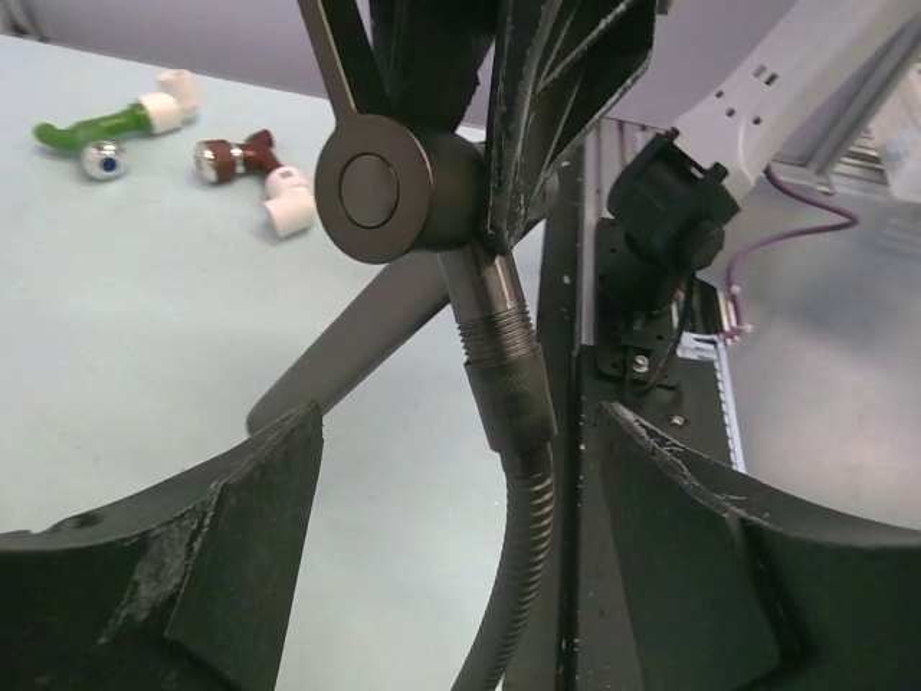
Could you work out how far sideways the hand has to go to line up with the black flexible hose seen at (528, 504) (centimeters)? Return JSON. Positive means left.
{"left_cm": -2}
